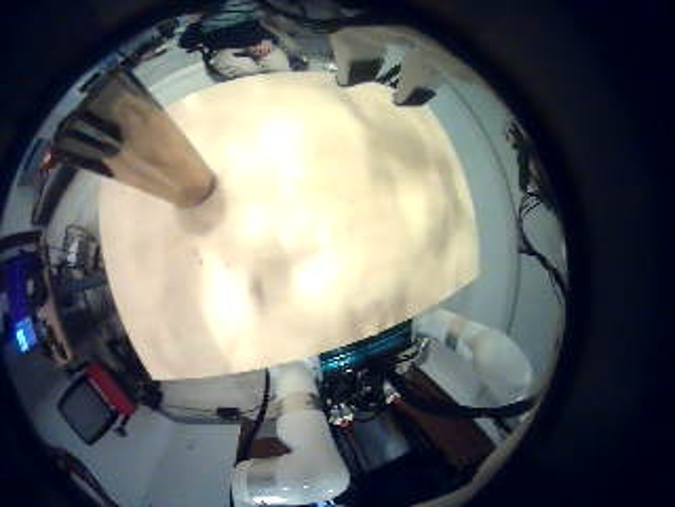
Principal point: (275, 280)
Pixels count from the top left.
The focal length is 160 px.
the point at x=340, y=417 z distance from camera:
458 millimeters
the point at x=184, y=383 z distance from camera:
1142 millimeters
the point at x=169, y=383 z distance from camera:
1138 millimeters
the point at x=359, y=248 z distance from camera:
303 millimeters
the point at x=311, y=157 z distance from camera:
265 millimeters
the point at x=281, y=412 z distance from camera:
241 millimeters
